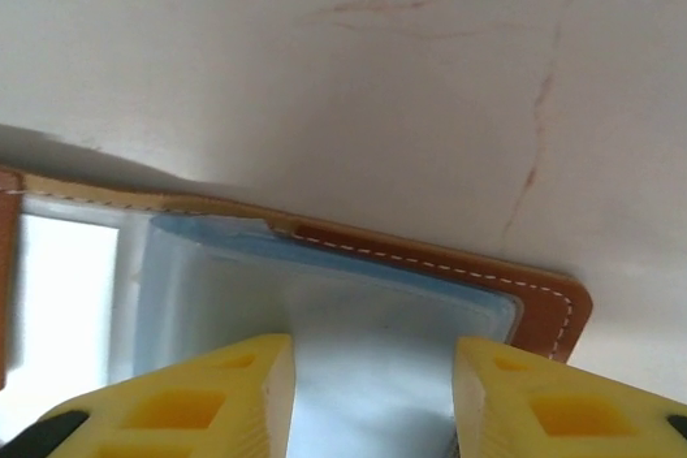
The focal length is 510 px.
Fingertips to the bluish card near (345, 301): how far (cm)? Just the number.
1.4
